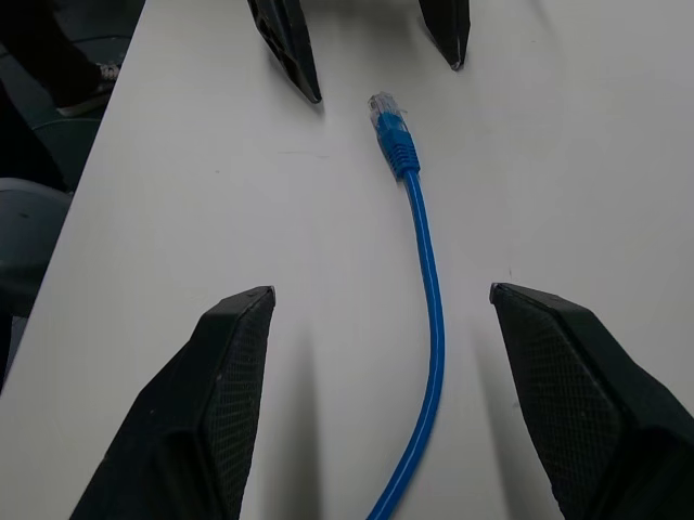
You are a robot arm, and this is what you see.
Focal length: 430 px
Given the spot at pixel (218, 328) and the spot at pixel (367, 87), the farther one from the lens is the spot at pixel (367, 87).
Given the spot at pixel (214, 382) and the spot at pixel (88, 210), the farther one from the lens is the spot at pixel (88, 210).
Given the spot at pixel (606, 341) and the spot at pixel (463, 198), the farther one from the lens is the spot at pixel (463, 198).
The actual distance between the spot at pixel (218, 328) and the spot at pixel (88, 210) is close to 13.3cm.
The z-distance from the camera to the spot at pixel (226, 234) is 16.5cm.
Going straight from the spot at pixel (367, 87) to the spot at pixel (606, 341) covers 17.0cm.
